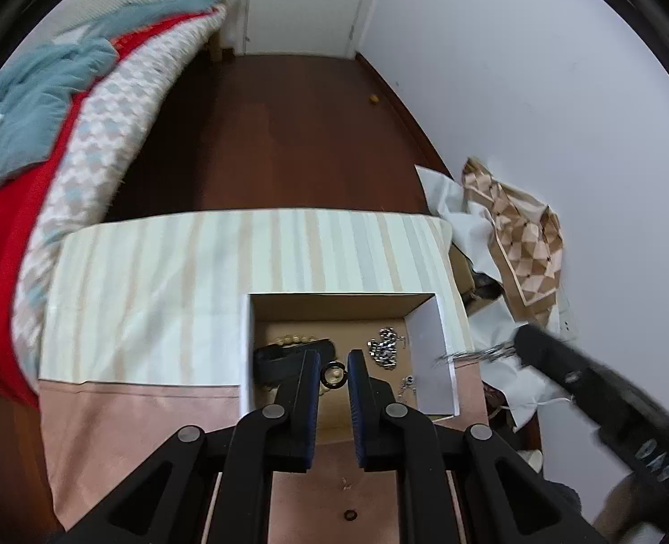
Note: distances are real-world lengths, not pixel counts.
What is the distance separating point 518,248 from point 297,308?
2.326 ft

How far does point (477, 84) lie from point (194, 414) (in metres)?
1.257

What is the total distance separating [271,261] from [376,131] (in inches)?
47.17

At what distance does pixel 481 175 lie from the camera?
0.770 metres

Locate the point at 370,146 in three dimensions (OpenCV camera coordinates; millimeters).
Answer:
(165, -580, 1176)

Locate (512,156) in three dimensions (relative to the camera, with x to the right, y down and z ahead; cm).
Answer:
(60.0, -39.8, 73.2)

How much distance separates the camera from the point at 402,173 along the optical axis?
113.7 cm

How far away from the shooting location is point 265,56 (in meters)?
1.538

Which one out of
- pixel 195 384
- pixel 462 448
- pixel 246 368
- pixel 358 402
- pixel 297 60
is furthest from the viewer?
pixel 297 60

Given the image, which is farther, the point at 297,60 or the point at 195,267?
the point at 297,60

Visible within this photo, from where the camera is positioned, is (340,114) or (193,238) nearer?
(193,238)

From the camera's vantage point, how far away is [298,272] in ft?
1.026

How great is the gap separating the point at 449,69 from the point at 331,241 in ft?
3.785

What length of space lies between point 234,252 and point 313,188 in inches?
28.89

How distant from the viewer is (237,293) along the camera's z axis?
0.937 feet

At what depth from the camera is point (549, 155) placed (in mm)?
585

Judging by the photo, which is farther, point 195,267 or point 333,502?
point 195,267

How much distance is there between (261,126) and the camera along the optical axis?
1104 millimetres

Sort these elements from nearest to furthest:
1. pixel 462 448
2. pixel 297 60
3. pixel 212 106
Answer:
pixel 462 448, pixel 212 106, pixel 297 60

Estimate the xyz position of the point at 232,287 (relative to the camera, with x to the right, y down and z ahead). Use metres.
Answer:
(-0.111, 0.016, 0.288)

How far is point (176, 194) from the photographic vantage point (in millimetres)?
852

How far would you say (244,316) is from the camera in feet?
0.674

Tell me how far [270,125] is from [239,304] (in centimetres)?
111.5
